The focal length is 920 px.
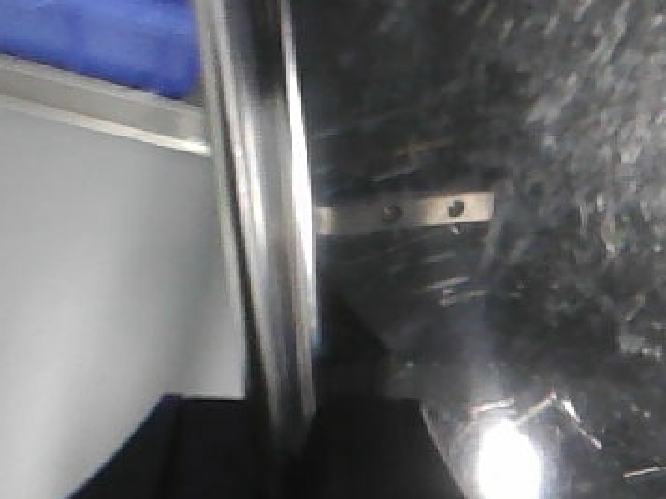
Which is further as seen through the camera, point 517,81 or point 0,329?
point 0,329

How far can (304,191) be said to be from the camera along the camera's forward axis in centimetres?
13.4

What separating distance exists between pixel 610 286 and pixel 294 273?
67 millimetres

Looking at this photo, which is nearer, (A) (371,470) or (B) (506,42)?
(A) (371,470)

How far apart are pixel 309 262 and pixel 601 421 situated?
0.222ft

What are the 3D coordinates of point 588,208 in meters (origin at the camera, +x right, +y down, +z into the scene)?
(0.043, -0.007, 0.159)

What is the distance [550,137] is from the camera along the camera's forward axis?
0.155 metres

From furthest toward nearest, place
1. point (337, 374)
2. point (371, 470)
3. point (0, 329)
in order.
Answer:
point (0, 329) → point (337, 374) → point (371, 470)

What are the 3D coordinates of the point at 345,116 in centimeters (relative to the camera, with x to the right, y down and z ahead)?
(0.2, -2.1, 14.5)

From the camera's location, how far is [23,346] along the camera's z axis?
36.54 inches

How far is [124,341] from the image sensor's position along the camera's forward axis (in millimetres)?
951

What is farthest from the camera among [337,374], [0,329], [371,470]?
[0,329]

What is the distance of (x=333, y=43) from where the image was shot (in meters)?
0.143

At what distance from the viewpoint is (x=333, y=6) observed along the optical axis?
0.142 metres

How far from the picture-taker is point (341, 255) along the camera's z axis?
145 millimetres

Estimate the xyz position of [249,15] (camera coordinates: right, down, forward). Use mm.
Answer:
(-10, -27, 108)

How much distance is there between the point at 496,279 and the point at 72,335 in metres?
0.837

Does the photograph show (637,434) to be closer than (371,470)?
No

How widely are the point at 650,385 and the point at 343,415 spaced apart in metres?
0.082

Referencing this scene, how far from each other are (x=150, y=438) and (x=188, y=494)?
11mm

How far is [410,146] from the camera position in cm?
14.7

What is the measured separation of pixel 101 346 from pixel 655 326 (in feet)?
2.743

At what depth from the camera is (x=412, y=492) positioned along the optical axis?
94 mm
